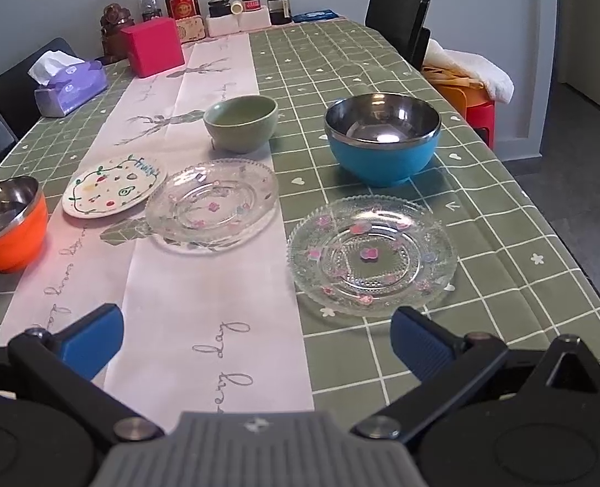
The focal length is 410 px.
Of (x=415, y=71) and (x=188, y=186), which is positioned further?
(x=415, y=71)

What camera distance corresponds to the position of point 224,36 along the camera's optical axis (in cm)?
111.5

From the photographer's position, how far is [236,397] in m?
0.279

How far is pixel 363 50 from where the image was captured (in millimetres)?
831

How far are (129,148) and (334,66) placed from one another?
0.422 metres

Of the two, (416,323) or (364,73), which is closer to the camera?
(416,323)

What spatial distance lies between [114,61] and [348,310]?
1.128m

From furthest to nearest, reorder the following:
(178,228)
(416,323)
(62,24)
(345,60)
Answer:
(62,24)
(345,60)
(178,228)
(416,323)

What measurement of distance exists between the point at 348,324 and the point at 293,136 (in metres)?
0.326

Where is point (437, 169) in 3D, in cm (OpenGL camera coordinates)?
(16.2, 8.3, -46.4)

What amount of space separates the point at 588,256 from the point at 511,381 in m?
1.580

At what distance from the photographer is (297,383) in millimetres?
285

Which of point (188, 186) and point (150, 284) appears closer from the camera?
point (150, 284)

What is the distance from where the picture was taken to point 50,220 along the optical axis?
47.0cm

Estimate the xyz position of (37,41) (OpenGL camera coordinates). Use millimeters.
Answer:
(-898, 690, -1099)

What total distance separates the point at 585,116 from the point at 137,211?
2641mm

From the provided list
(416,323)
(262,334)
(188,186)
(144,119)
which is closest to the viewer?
(416,323)

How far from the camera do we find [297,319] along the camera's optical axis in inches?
12.94

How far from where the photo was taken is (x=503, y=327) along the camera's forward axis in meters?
0.298

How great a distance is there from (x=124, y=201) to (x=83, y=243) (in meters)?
0.077

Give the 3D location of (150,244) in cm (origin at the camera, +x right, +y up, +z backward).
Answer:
(-15.5, -0.2, -41.5)

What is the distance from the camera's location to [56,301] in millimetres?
363

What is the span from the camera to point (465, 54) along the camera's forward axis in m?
1.136
